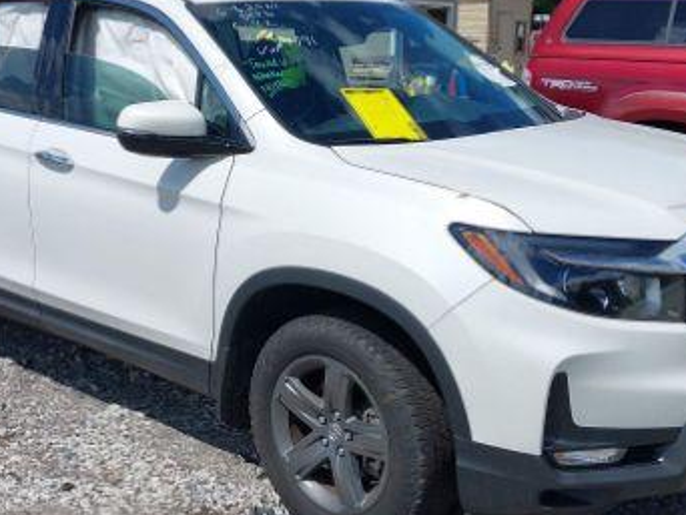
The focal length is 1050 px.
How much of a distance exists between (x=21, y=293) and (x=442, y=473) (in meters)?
2.04

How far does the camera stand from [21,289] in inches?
168

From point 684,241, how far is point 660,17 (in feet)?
18.7

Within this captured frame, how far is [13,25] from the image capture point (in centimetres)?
443

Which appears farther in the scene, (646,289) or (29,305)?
(29,305)

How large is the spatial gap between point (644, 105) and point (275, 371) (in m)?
5.31

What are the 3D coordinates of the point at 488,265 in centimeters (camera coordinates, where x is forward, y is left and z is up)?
(291, -40, -2)

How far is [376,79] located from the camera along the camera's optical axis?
388 centimetres

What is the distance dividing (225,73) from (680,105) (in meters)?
5.09

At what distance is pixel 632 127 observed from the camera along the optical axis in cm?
446

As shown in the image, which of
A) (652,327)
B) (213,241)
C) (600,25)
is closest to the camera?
(652,327)

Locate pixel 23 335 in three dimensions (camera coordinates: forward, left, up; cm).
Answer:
(559, 174, -43)

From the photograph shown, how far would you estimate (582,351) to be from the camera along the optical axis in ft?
9.36

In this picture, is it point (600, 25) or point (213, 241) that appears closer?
point (213, 241)

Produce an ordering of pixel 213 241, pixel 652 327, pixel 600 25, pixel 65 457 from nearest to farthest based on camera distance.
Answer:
pixel 652 327, pixel 213 241, pixel 65 457, pixel 600 25

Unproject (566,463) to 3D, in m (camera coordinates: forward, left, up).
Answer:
(2.96, -0.62, -0.57)

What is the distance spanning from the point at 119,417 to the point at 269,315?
133 centimetres

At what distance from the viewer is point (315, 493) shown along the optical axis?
346 centimetres

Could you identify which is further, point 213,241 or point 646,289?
point 213,241

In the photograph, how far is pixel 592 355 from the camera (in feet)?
9.40

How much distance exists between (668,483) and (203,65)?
203 centimetres

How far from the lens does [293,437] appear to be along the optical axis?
11.5 feet

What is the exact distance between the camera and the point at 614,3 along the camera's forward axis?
335 inches
